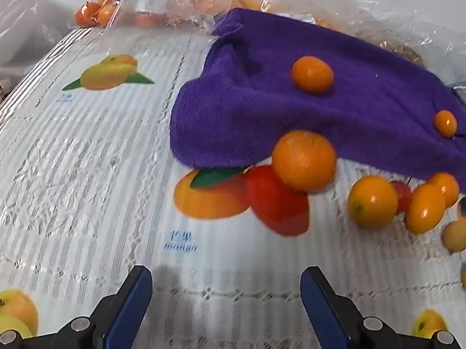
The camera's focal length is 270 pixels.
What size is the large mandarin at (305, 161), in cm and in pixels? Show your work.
Physical size: about 4.0 cm
Opposite edges: (272, 153), (336, 169)
Apparent size = sqrt((336 - 272)^2 + (169 - 153)^2) = 66 px
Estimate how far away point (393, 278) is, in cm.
14.1
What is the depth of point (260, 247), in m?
0.143
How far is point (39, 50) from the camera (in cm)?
32.1
